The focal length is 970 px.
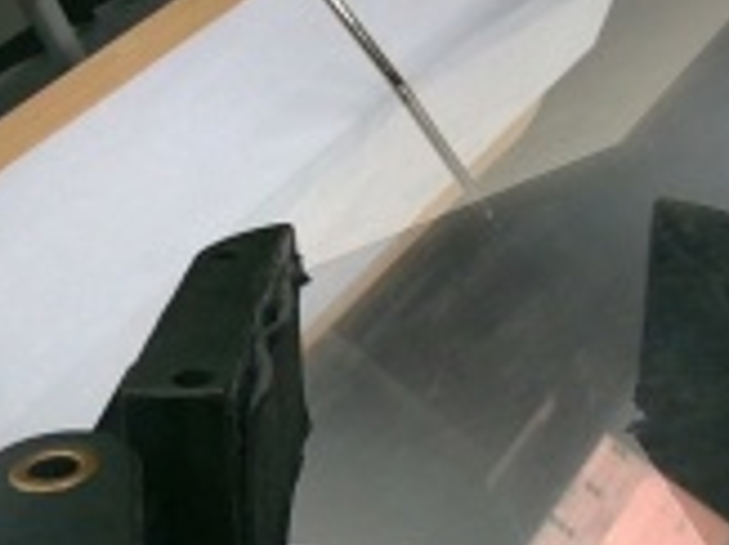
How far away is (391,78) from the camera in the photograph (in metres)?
0.429

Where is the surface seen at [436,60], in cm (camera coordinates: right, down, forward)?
(3.2, -9.2, 43.3)

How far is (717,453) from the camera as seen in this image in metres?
0.086

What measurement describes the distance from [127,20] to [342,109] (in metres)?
2.140

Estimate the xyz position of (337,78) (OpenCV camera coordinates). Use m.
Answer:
(-0.011, -0.086, 0.444)

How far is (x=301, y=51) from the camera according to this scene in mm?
478

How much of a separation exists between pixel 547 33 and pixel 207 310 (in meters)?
0.354

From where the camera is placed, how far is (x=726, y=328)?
0.293 ft

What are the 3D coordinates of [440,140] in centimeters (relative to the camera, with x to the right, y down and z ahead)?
(3.0, -5.0, 37.8)

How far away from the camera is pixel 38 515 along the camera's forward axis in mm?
71

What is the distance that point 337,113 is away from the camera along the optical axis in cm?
41.9

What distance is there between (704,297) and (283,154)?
12.65 inches

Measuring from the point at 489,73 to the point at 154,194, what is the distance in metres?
0.147

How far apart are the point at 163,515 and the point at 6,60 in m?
2.029

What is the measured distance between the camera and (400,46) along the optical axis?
17.85 inches

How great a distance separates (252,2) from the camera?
1.801 ft

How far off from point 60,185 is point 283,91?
107 millimetres

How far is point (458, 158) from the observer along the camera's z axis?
36.4cm
